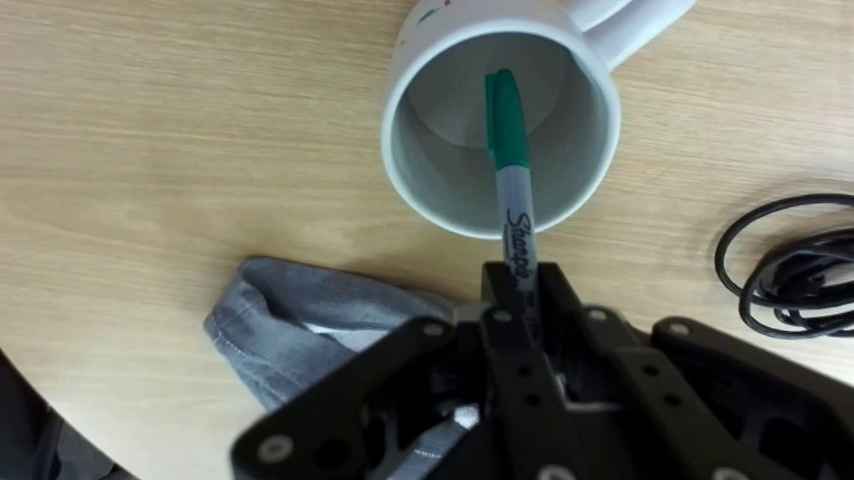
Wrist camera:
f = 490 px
1. the green cap at pixel (505, 119), width
1.5 centimeters
2. From this vantage point, how far off is the green cap at pixel (505, 119)?
(A) 19.1 centimeters
(B) 117.1 centimeters
(C) 34.9 centimeters
(D) 63.9 centimeters
(A)
